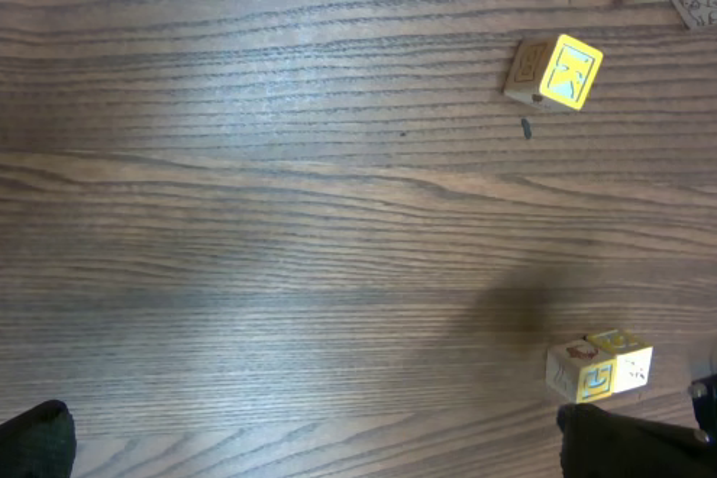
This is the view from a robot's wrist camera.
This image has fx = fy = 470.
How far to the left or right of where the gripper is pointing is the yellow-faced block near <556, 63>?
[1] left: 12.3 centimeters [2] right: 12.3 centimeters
2
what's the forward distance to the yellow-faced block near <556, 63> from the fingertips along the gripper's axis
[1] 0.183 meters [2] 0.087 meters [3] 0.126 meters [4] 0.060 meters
1
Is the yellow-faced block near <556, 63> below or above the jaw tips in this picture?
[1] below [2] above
2
